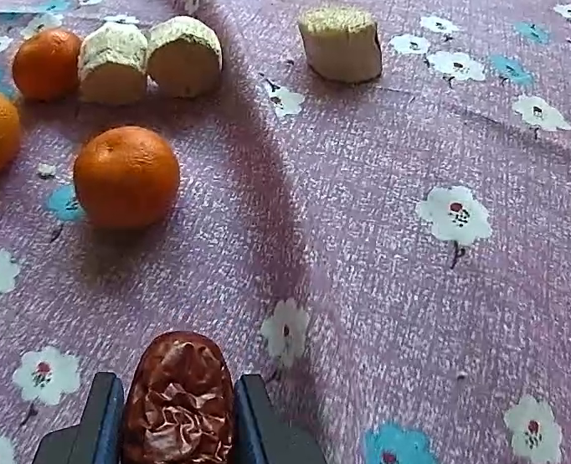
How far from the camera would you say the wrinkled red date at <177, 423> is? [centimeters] About 10.1 cm.
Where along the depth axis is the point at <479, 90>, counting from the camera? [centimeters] About 21.1 cm.
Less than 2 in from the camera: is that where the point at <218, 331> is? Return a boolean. False
